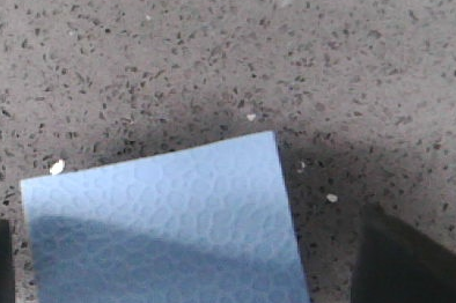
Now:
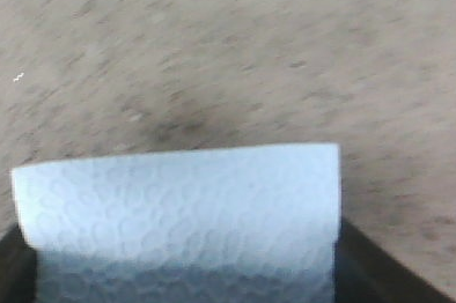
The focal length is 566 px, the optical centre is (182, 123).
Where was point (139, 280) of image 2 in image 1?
moved
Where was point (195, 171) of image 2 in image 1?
moved
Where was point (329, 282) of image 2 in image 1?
moved
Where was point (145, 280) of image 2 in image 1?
moved
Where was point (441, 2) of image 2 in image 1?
out of view
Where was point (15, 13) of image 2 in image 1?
out of view
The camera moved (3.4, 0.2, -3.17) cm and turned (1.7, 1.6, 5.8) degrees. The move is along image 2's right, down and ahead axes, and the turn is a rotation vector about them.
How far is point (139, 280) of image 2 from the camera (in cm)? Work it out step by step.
In image 1: it moved, so can't triangulate
Estimated depth ≈ 10.0 cm
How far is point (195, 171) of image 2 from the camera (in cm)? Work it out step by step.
In image 1: it moved, so can't triangulate
Estimated depth ≈ 10.2 cm
